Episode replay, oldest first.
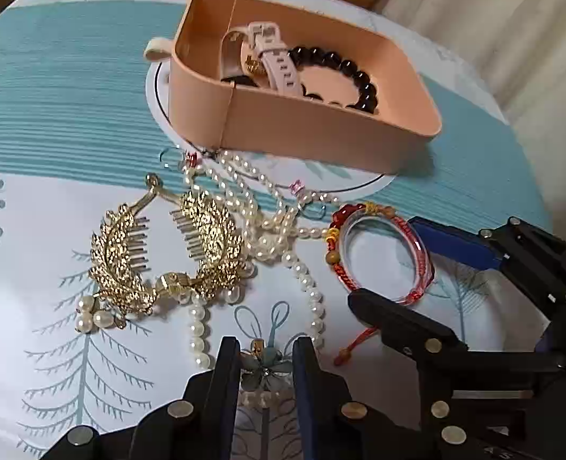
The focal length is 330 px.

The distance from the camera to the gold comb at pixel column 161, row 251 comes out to fifteen centimetres.
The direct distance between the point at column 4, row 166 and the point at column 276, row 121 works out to sixteen centimetres.
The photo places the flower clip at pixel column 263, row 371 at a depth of fourteen centimetres.
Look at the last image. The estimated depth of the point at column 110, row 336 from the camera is twelve centimetres.
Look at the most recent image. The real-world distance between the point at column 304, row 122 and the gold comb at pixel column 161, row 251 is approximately ten centimetres.
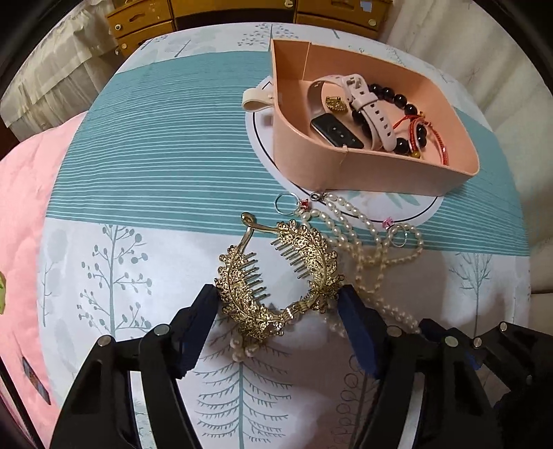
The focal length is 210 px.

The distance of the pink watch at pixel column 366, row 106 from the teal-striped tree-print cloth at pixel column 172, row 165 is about fourteen centimetres.
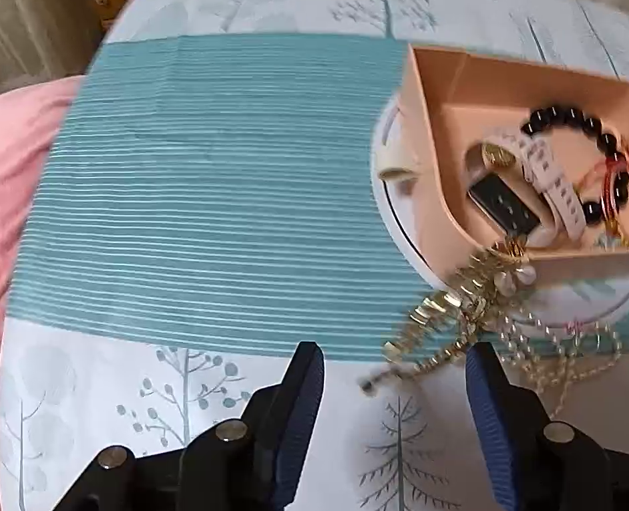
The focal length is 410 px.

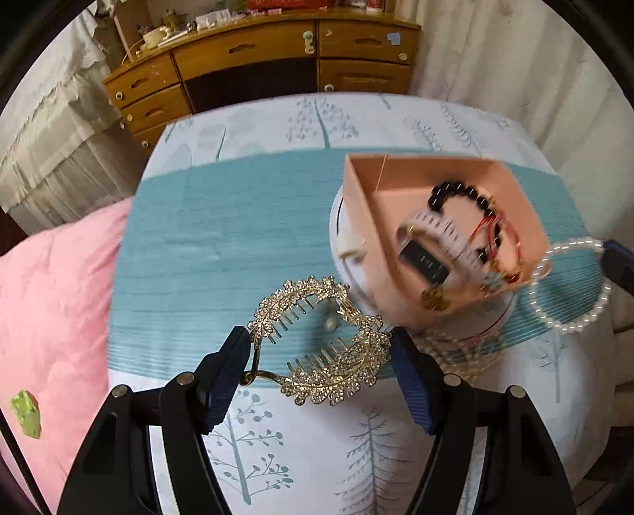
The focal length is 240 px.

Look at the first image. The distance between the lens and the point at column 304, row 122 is seventeen centimetres.
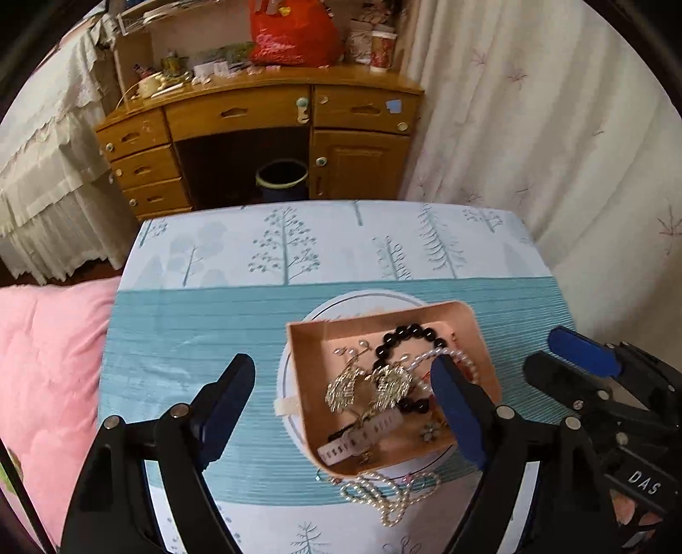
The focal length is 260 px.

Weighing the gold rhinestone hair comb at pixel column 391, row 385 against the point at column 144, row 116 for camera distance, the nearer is the gold rhinestone hair comb at pixel column 391, row 385.
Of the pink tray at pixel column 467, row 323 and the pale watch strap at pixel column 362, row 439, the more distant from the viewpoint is the pink tray.
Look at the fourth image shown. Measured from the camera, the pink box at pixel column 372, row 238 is fifteen centimetres away.
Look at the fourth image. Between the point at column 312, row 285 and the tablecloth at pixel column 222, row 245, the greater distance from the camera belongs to the tablecloth at pixel column 222, row 245.
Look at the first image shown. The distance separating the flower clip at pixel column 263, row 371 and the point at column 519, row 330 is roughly twenty-one centimetres.
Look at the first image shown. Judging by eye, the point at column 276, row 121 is seventeen centimetres from the camera.
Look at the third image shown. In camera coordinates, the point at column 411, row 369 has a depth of nineteen centimetres.
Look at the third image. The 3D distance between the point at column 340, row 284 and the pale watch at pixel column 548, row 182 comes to eleven centimetres.
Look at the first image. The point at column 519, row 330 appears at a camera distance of twenty centimetres.
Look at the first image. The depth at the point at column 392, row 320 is thirteen centimetres.
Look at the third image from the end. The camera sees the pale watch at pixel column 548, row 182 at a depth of sixteen centimetres.
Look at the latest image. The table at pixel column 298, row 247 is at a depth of thirty-two centimetres.
